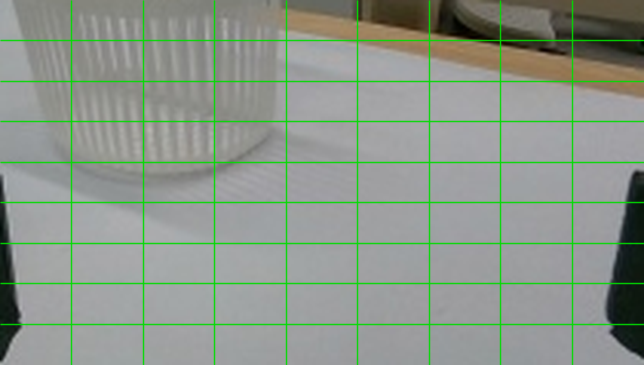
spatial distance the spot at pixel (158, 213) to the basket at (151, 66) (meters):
0.07
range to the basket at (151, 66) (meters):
0.28
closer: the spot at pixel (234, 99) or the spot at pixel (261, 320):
spot at pixel (261, 320)
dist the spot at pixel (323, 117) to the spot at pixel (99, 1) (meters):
0.15
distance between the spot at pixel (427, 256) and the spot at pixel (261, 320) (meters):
0.07
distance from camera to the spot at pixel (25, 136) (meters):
0.35
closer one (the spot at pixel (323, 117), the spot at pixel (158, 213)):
spot at pixel (158, 213)
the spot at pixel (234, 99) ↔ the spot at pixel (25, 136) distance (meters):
0.13
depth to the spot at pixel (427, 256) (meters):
0.28
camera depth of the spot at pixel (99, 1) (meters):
0.26
